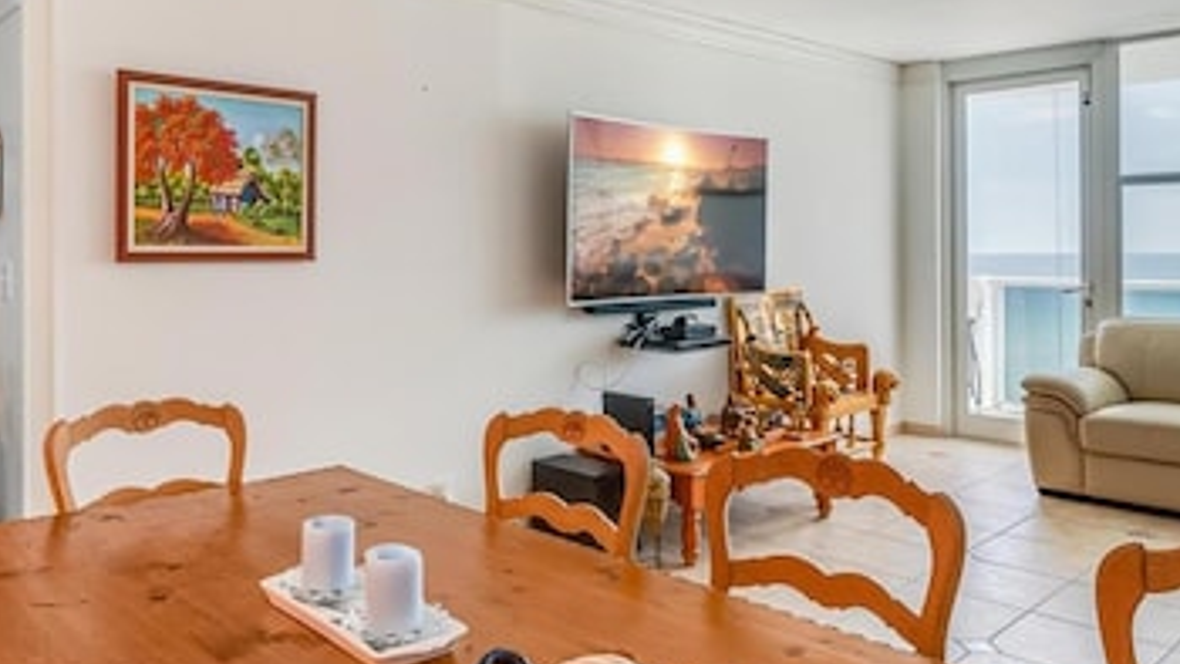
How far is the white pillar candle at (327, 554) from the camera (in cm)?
145.0
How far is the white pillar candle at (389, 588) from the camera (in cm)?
129.0
